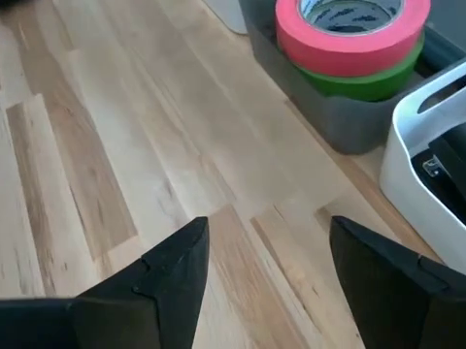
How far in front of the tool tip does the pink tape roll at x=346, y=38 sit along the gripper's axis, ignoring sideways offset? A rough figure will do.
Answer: 6 inches along the approach axis.
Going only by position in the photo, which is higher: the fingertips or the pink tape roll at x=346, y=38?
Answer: The pink tape roll at x=346, y=38 is higher in the photo.
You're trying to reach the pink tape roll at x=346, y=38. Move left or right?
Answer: Right, judging by the image.
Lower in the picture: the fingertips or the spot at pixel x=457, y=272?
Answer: In the picture, the spot at pixel x=457, y=272 appears lower than the fingertips.
